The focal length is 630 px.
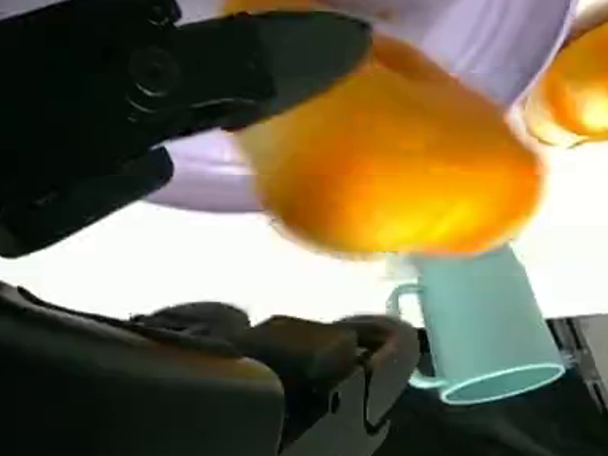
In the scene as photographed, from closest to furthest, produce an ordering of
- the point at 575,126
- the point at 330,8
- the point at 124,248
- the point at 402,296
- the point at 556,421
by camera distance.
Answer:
the point at 330,8, the point at 575,126, the point at 124,248, the point at 402,296, the point at 556,421

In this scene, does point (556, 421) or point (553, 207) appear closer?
point (553, 207)

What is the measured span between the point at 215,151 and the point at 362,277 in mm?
190

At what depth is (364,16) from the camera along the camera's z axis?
0.741ft

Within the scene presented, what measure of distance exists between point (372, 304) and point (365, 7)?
284 mm

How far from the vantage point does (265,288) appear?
0.414 meters

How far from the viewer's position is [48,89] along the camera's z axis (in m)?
0.087

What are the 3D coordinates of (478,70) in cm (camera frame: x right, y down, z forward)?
(6.9, -6.3, 24.8)

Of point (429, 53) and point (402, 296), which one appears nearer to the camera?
point (429, 53)

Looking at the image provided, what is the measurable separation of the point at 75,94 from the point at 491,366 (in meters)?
0.320

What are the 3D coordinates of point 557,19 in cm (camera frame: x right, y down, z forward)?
(8.7, -7.2, 21.5)

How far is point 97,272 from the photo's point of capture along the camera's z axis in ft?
1.186

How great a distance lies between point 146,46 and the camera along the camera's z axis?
0.095 metres

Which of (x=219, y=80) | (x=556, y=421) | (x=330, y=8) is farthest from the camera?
(x=556, y=421)

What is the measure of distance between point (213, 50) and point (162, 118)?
0.015 metres

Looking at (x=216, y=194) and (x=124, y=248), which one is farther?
(x=124, y=248)

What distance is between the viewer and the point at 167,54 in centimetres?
9.6

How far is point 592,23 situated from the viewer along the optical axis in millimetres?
252

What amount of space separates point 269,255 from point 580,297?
0.324 metres

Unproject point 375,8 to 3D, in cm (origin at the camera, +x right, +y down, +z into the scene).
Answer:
(2.5, -7.8, 22.3)

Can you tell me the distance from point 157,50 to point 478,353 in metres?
0.313

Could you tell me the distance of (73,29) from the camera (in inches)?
3.54

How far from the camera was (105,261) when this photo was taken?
1.157 ft
